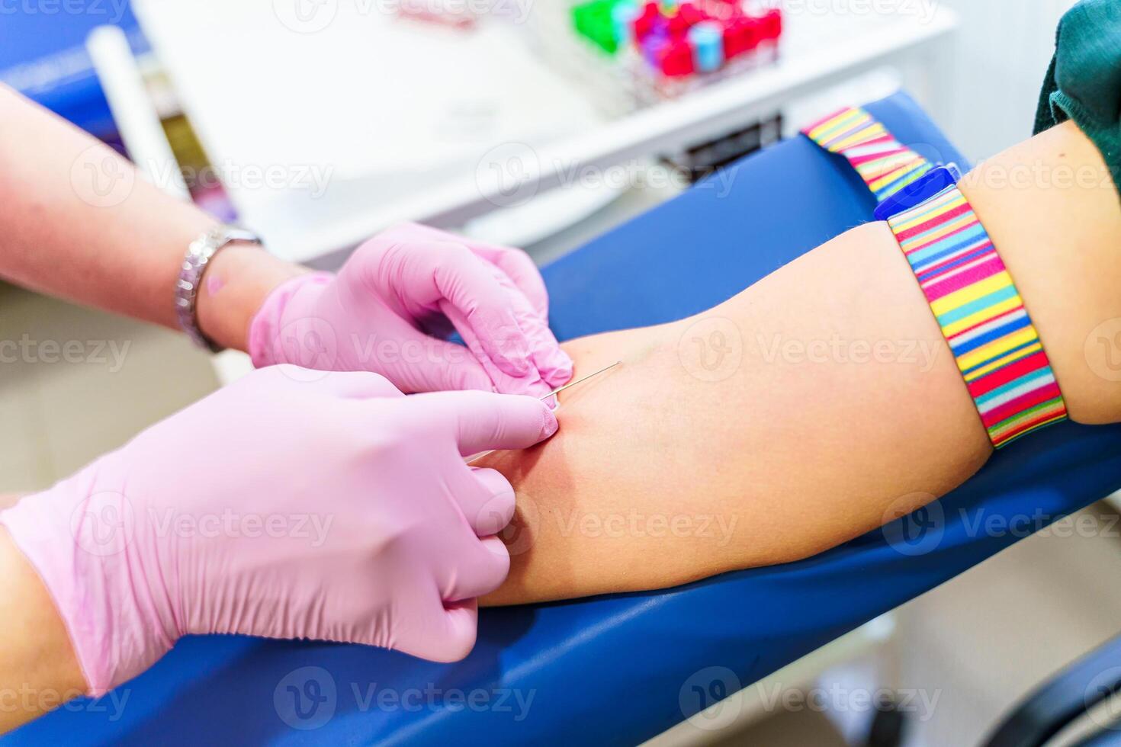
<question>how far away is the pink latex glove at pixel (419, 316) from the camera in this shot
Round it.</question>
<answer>Approximately 20 inches</answer>
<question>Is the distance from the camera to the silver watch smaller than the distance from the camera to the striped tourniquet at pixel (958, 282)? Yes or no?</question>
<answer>No</answer>
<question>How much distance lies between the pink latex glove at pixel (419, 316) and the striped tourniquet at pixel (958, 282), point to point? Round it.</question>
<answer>Approximately 9 inches</answer>
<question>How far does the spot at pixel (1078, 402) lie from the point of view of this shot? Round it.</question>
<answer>Approximately 15 inches</answer>
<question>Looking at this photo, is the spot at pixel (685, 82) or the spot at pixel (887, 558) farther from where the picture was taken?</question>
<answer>The spot at pixel (685, 82)</answer>
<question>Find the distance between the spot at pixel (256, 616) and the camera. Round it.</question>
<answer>Approximately 16 inches</answer>
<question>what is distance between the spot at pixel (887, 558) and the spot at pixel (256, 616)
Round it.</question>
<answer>Approximately 9 inches</answer>
